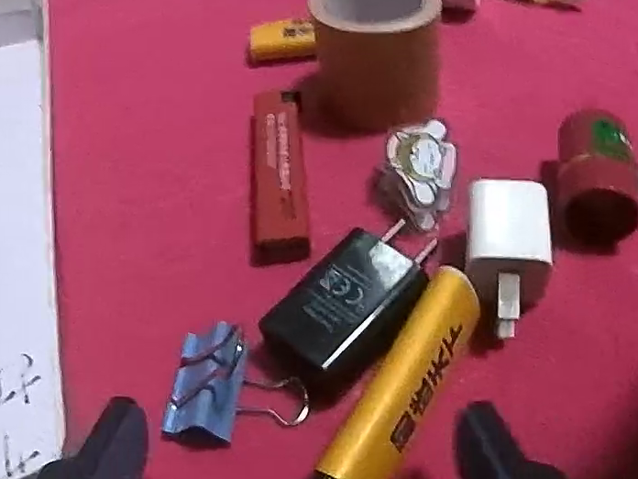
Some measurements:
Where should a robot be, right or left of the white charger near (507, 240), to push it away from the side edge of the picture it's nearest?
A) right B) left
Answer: A
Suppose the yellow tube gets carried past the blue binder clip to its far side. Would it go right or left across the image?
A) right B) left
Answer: B
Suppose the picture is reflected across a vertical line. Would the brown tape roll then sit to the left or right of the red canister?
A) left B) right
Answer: B
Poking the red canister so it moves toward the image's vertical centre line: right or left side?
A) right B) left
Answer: A
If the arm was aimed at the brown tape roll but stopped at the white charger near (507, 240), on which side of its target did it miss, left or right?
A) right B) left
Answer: A
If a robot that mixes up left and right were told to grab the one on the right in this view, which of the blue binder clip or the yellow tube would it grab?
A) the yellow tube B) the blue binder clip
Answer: B
